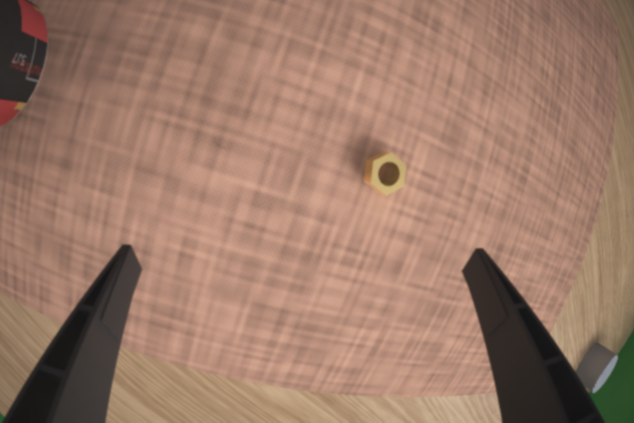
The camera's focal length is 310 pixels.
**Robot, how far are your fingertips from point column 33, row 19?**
5.9 inches

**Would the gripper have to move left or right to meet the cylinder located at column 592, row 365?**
Right

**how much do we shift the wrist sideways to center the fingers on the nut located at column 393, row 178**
1.6 inches to the right

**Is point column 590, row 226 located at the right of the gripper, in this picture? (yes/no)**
Yes

